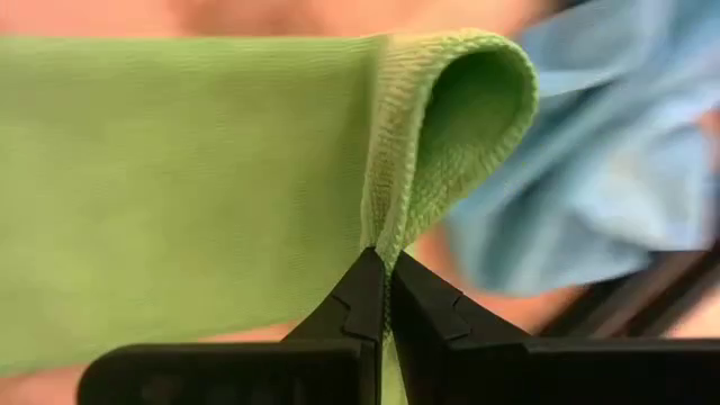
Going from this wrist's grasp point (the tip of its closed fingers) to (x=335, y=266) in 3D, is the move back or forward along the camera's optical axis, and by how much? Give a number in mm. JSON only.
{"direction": "forward", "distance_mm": 97}

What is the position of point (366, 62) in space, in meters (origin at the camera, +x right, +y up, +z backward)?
(0.004, 0.068, -0.177)

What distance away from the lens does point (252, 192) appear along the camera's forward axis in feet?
0.614

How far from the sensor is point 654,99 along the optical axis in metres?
0.200

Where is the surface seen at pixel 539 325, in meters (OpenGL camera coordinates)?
(0.132, -0.090, -0.265)

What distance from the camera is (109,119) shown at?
16.2 cm

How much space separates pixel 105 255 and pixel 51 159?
0.050m

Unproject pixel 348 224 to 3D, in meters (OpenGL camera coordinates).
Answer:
(-0.006, -0.012, -0.200)

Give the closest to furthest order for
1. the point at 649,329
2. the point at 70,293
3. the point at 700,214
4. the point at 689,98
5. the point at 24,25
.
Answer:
the point at 24,25
the point at 70,293
the point at 689,98
the point at 700,214
the point at 649,329

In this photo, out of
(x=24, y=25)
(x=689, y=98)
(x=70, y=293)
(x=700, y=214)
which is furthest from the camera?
(x=700, y=214)

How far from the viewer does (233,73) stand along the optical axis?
6.57 inches

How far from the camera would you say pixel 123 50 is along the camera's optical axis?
155mm

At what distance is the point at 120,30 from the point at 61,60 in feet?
0.086

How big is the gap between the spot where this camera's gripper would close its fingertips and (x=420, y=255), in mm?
120

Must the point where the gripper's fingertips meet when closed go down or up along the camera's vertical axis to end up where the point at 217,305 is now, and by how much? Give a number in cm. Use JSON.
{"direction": "down", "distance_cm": 3.7}

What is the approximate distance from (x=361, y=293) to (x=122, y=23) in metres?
0.162

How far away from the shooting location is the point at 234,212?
0.187 metres

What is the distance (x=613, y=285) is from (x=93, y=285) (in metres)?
0.325

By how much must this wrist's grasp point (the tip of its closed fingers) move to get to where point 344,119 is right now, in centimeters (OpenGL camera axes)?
(-1.8, 6.0, -7.6)

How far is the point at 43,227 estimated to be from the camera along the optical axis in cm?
16.6

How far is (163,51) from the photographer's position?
0.158 meters

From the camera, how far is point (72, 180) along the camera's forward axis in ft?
0.542

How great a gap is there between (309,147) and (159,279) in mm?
102

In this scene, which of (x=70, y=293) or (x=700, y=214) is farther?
(x=700, y=214)

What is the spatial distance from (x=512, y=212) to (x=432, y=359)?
0.167m

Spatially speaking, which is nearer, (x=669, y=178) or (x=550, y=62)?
(x=550, y=62)
